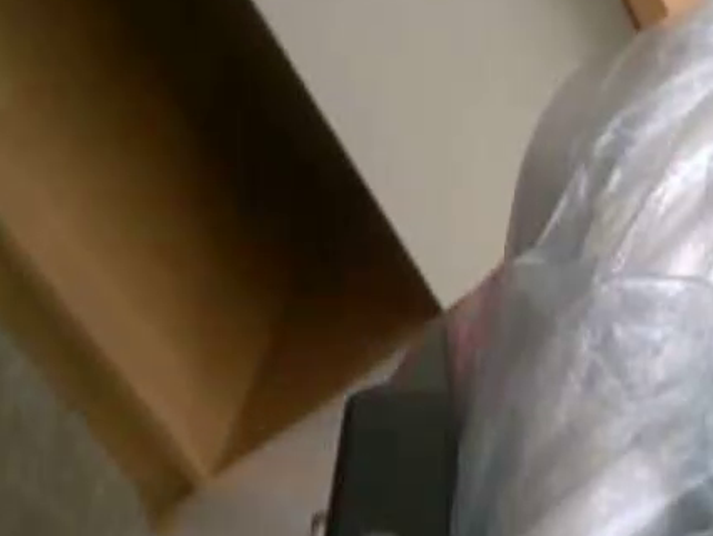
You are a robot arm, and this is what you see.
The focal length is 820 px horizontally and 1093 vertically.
the surface at (393, 328) depth from viewpoint (centimetres): 51
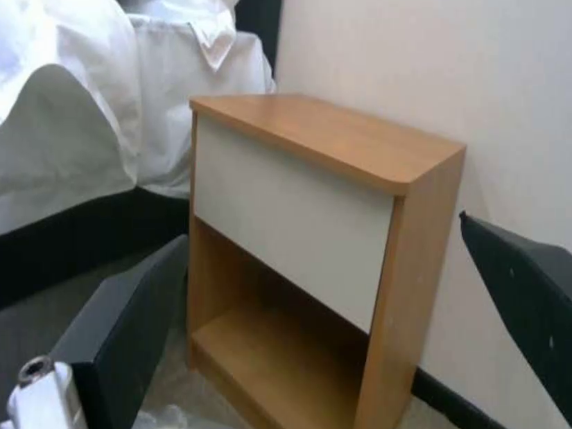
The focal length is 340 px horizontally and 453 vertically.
the surface at (107, 1) depth from viewpoint (centimetres): 50
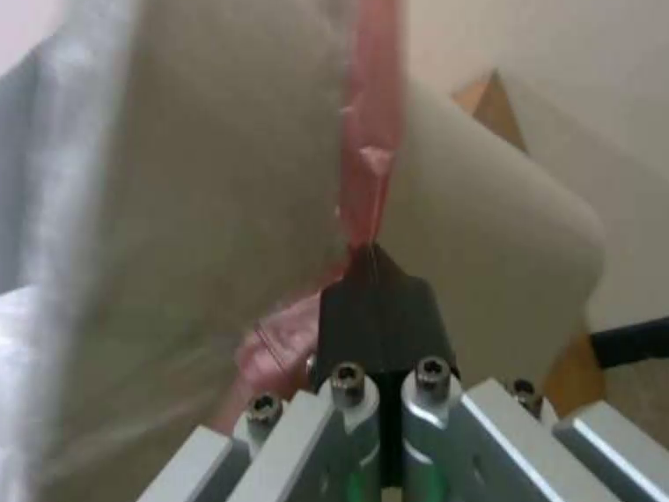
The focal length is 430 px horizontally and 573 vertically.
the surface at (610, 343) depth from viewpoint (centimetres): 74
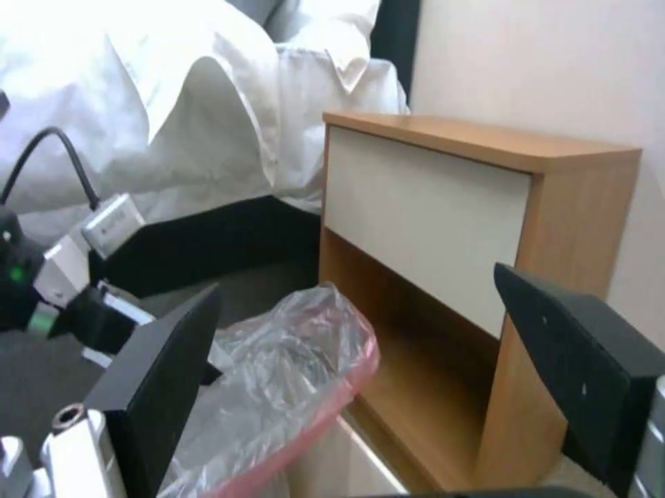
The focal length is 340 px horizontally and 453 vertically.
the surface at (170, 238) depth from viewpoint (centimetres): 58
